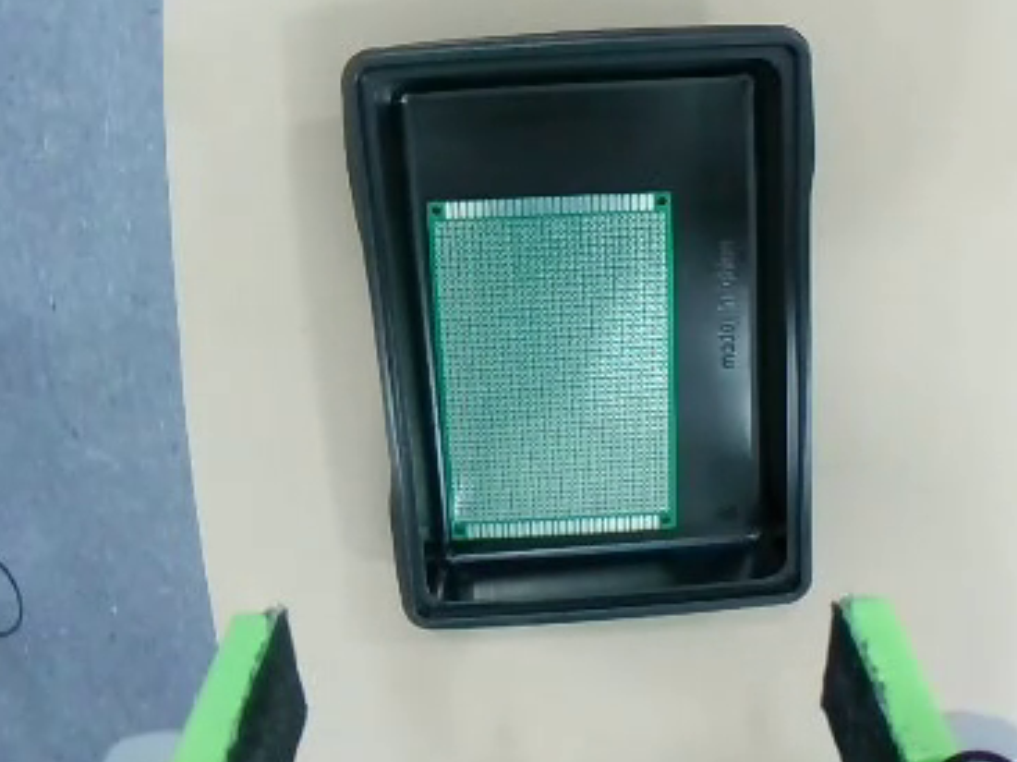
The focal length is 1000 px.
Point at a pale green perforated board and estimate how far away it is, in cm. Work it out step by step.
Location: (552, 289)
Opposite edges: (549, 196), (564, 534)
Apparent span = √((564 − 549)² + (534 − 196)²) = 338 px
Real span ≈ 11.8 cm
Depth = focal length × real span ÷ apparent span = 1000 × 11.8 ÷ 338 = 34.9 cm
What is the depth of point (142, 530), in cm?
126.9
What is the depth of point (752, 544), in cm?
33.7
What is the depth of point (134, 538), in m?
1.272
